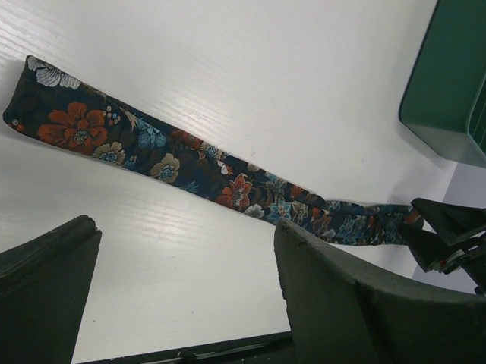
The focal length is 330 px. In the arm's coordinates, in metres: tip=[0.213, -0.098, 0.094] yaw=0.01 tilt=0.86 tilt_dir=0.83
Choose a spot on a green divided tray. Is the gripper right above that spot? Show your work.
Green divided tray: at (455, 111)
Spot straight below the gripper: (107, 180)
Gap right in the image ~ 0.428 m
Gap up in the image ~ 0.027 m
Image right, in the arm's axes = (cos(yaw), sin(yaw)) = (cos(0.01), sin(0.01)) = (1.000, 0.010)
Image up, in the arm's axes = (-sin(yaw), cos(yaw)) = (-0.010, 1.000)
Move = gap right * image right + gap up * image up = 0.428 * (1.000, 0.010) + 0.027 * (-0.010, 1.000) = (0.428, 0.031) m
Goal = tip + move = (0.213, -0.098) + (0.428, 0.031) = (0.641, -0.067) m
Distance to move = sqrt(0.428**2 + 0.031**2) = 0.429 m
Lined up (within 0.02 m)? 0.429 >= 0.02, so no
